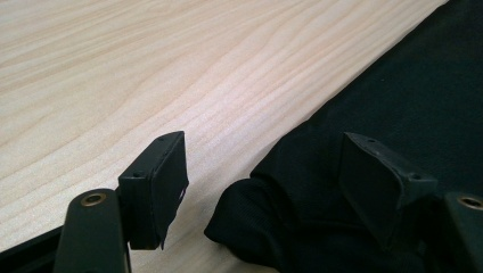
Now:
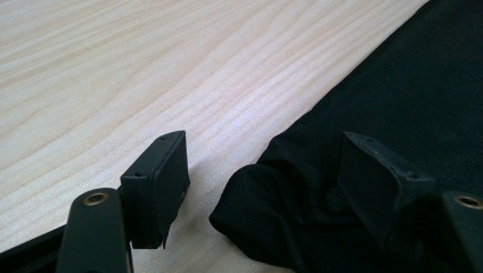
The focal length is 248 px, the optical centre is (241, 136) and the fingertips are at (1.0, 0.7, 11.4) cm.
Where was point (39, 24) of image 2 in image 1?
[43, 27]
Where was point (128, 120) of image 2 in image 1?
[135, 128]
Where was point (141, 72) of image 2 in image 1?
[147, 81]
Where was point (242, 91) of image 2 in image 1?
[243, 104]
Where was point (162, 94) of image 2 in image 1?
[168, 104]
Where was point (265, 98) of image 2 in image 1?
[265, 112]
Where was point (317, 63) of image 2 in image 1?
[312, 80]
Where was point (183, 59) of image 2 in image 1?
[188, 70]
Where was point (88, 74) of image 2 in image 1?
[95, 81]
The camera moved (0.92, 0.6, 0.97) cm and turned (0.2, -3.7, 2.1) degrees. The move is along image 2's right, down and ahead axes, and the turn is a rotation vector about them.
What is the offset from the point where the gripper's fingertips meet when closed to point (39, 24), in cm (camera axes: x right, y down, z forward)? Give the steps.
In image 1: (43, 27)
Lens distortion: small
Corrected for the turn = (43, 27) rotated by (-0.2, 3.7, -2.1) degrees = (65, 40)
Parallax in x = 65 - 39 = 26 px
Pixels from centre = 65 - 241 = -176 px
Depth = (focal length · move right - pixels from centre · move ahead) / parallax = (248 · 0.92 - (-176) · 0.97) / 26 = (228.16 - (-170.72)) / 26 = 398.88 / 26 = 15.3 cm
Right of the camera ≈ -12.6 cm
Down from the camera ≈ -7.0 cm
Offset = (right, down, depth) - fingertips = (-12.6, -7.0, 15.3) - (1.0, 0.7, 11.4) = (-13.6, -7.7, 3.9) cm
Would the fingertips close on that exact spot? no
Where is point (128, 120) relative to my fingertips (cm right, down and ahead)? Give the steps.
In image 1: (135, 128)
Lens distortion: small
Corrected for the turn = (135, 128) rotated by (-0.2, 3.7, -2.1) degrees = (153, 133)
Parallax in x = 153 - 128 = 25 px
Pixels from centre = 153 - 241 = -88 px
Depth = (focal length · move right - pixels from centre · move ahead) / parallax = (248 · 0.92 - (-88) · 0.97) / 25 = (228.16 - (-85.36)) / 25 = 313.52 / 25 = 12.5 cm
Right of the camera = (x - centre x) · depth / focal length = (128 - 241) · 12.5 / 248 = -5.7 cm
Down from the camera = (y - centre y) · depth / focal length = (120 - 136) · 12.5 / 248 = -0.8 cm
Offset = (right, down, depth) - fingertips = (-5.7, -0.8, 12.5) - (1.0, 0.7, 11.4) = (-6.7, -1.5, 1.1) cm
Would the fingertips close on that exact spot? no
